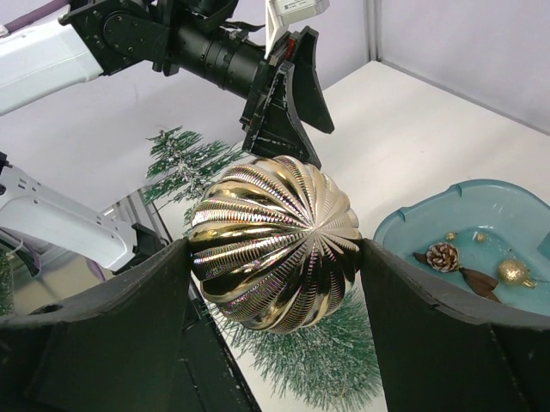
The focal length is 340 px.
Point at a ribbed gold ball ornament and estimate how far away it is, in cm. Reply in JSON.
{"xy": [276, 238], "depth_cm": 12.3}
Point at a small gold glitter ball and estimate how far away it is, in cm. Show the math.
Pixel: (512, 270)
Opposite edges: (515, 285), (518, 261)
Apparent span = √((518 − 515)² + (285 − 261)²) = 24 px
Physical span ≈ 3.5 cm
Distance = focal length × physical span ÷ apparent span = 340 × 3.5 ÷ 24 = 49.6 cm
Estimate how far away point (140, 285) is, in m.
0.093
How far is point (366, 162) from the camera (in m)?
0.705
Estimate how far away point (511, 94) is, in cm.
67.5
